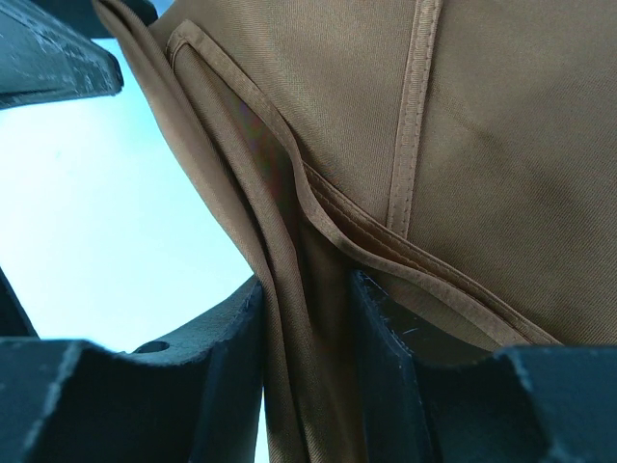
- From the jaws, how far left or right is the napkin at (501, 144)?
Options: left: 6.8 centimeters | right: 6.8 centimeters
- right: 6.8 centimeters
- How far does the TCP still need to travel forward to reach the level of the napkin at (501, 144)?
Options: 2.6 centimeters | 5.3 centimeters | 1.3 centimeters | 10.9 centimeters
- 2.6 centimeters
